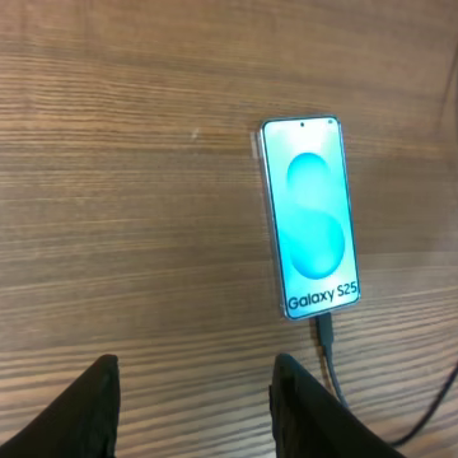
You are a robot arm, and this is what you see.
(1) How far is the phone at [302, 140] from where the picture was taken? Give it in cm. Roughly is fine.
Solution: 30 cm
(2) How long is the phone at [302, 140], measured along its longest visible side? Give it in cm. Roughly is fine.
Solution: 14 cm
